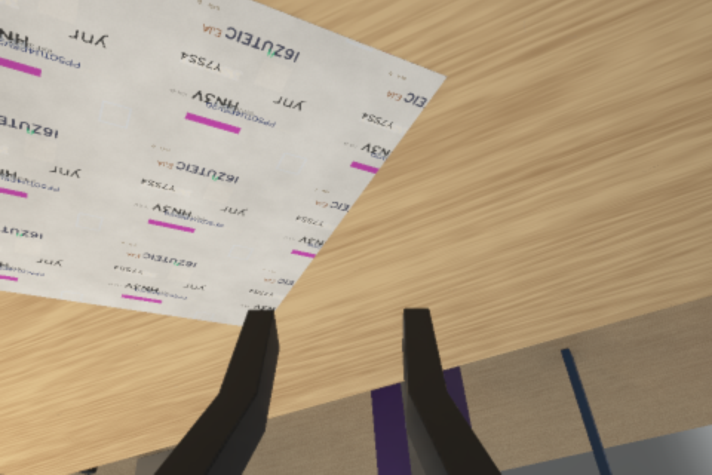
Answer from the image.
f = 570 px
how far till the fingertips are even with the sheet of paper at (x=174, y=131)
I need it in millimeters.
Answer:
approximately 174mm
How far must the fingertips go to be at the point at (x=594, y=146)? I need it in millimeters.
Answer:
approximately 258mm
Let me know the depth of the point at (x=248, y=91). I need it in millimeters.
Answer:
approximately 296mm
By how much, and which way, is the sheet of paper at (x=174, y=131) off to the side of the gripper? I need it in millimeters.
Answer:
left by 101mm
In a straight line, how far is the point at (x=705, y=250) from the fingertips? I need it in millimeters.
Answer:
approximately 417mm
